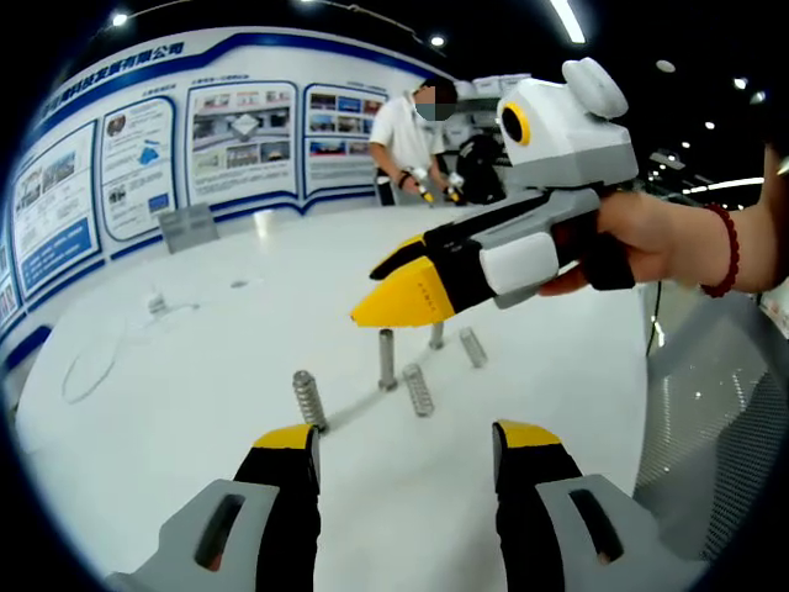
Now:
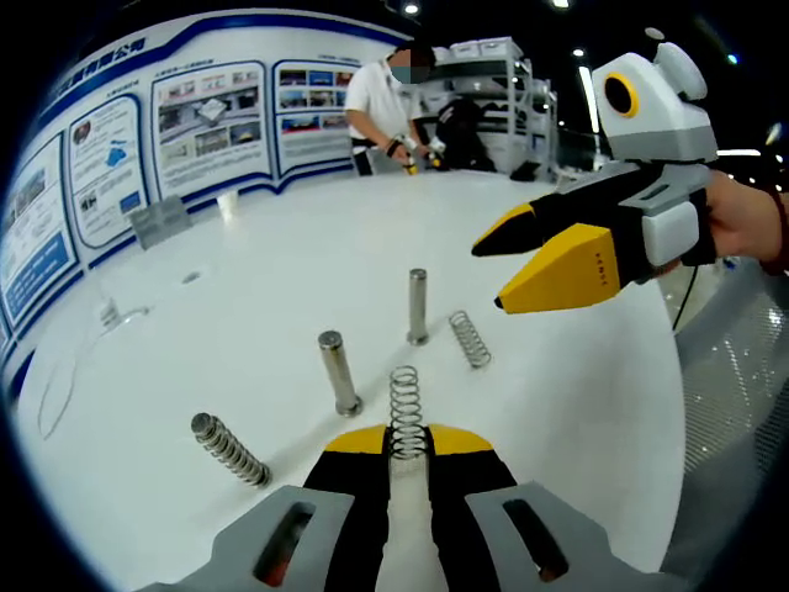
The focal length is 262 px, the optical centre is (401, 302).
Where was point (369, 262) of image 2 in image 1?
hidden
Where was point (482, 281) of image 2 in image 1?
[487, 308]
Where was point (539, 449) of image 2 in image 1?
[519, 422]
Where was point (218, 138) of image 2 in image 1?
[249, 153]
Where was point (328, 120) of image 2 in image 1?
[354, 146]
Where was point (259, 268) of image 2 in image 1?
[302, 283]
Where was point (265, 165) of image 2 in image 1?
[292, 185]
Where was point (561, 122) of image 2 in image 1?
hidden
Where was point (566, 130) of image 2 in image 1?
hidden
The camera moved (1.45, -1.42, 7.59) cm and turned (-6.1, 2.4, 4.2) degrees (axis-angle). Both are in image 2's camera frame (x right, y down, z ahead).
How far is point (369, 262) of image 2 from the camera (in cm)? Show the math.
Same point in image 1: hidden, so can't triangulate
Estimated depth ≈ 32.6 cm
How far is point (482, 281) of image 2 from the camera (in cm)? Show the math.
Same point in image 1: (487, 308)
Lens distortion: small
Corrected for the turn = (487, 308) rotated by (6.1, -2.4, -4.2) degrees = (475, 274)
Parallax in x = 475 − 482 = -7 px, too small to triangulate
Estimated depth ≈ 27.8 cm
